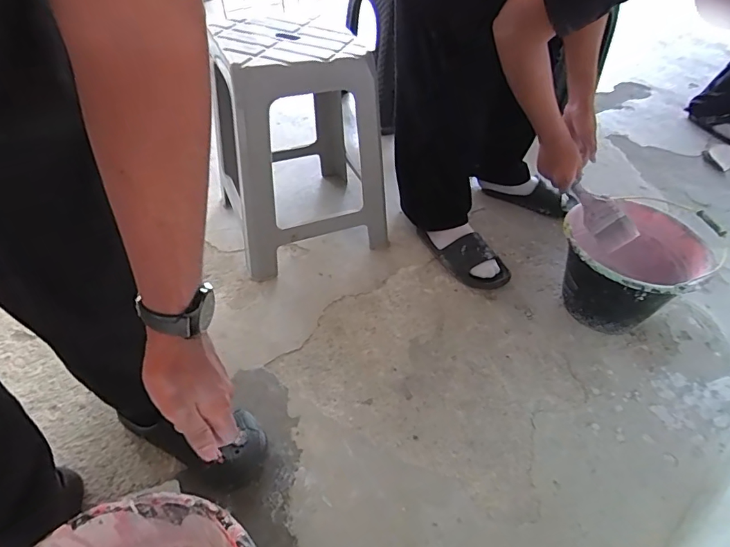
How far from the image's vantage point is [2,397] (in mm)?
593

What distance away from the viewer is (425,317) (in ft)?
3.34

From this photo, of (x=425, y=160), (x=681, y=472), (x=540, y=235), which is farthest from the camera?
(x=540, y=235)

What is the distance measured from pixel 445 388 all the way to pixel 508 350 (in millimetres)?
178

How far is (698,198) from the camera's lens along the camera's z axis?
1.63 m

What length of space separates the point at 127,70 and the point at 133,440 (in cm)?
70.4

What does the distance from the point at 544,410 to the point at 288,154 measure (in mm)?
967

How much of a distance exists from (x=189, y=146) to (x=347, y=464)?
0.62 meters

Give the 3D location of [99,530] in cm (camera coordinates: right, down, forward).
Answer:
(-30.1, 29.3, 53.4)

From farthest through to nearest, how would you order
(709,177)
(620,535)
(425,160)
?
(709,177), (425,160), (620,535)

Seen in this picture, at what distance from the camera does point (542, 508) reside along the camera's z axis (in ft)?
2.42

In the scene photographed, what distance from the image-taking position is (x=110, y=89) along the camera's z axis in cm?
29.3

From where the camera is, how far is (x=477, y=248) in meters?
1.09

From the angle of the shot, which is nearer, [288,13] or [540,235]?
[540,235]

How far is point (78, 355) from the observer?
639 millimetres

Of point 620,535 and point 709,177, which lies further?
point 709,177

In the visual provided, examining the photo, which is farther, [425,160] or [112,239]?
[425,160]

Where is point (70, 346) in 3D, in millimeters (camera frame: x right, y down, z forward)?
(-394, 98, 631)

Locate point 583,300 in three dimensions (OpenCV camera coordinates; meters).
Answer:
(0.484, 0.059, 0.977)

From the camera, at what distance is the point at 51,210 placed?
0.57 metres

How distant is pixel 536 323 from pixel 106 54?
954mm

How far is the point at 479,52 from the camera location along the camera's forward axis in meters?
0.83

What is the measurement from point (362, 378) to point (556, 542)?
1.389 ft
